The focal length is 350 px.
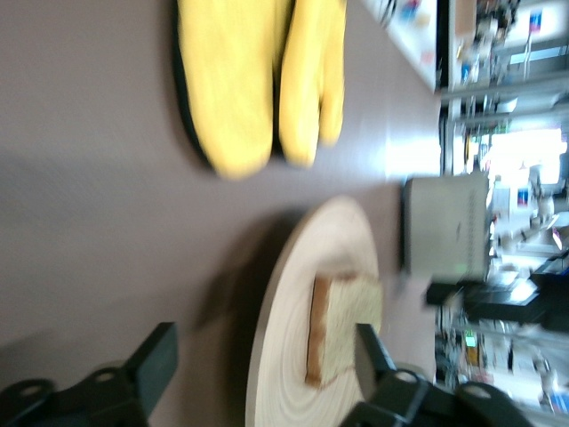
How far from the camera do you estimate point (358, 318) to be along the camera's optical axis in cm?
40.6

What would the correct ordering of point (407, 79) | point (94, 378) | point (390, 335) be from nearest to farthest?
point (94, 378)
point (390, 335)
point (407, 79)

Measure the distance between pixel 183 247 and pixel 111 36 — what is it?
0.13 meters

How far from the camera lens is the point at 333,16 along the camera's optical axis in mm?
365

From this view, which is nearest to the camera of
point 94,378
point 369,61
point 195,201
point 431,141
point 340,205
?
point 94,378

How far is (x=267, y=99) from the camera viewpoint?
0.28 m

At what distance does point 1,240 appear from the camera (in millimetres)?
143

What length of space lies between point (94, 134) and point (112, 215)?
0.141 feet

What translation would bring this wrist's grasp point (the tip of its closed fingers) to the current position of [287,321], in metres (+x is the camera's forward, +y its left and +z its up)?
(0.143, -0.011, -0.031)

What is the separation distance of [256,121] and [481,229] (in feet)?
2.10

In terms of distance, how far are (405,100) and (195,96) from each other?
73.6 centimetres

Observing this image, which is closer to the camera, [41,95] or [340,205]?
[41,95]

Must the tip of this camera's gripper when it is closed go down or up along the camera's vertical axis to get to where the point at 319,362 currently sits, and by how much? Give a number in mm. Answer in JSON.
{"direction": "down", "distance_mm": 82}

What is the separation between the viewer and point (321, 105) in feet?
1.26

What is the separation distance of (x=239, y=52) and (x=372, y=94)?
16.04 inches

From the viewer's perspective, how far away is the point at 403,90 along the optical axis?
2.635 ft

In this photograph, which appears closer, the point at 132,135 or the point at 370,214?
the point at 132,135

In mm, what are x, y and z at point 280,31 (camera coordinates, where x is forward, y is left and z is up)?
(297, 6, 161)

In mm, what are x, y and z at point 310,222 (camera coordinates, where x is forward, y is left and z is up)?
(302, -20, -5)

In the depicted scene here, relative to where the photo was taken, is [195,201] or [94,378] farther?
[195,201]

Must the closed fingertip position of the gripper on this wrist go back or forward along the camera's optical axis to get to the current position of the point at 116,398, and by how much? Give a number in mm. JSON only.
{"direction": "back", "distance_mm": 70}

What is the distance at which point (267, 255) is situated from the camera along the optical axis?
1.042 ft

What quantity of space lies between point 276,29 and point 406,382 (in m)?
0.28

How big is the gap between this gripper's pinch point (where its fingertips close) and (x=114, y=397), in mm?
78

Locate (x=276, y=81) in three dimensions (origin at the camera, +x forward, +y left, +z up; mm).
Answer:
(295, 10, 117)

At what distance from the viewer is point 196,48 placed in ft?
0.71

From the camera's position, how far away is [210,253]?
25.2 cm
